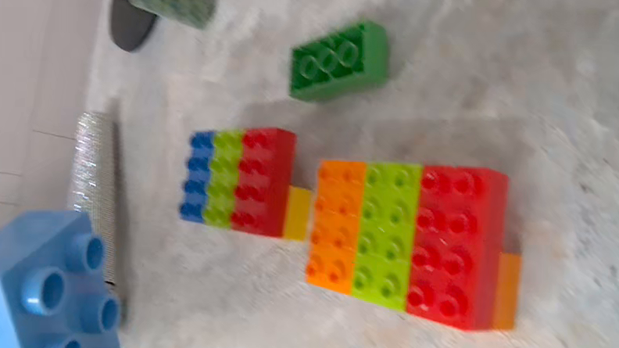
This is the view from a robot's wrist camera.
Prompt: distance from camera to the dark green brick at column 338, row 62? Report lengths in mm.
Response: Roughly 335 mm from the viewpoint.

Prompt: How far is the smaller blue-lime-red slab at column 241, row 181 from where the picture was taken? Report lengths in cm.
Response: The smaller blue-lime-red slab at column 241, row 181 sits about 35.9 cm away.

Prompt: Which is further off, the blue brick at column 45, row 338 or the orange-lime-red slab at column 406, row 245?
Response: I'd go with the orange-lime-red slab.

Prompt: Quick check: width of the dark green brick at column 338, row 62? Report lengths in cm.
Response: 3.9 cm

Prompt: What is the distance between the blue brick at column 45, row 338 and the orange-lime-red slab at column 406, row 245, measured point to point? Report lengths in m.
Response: Straight line: 0.175 m.

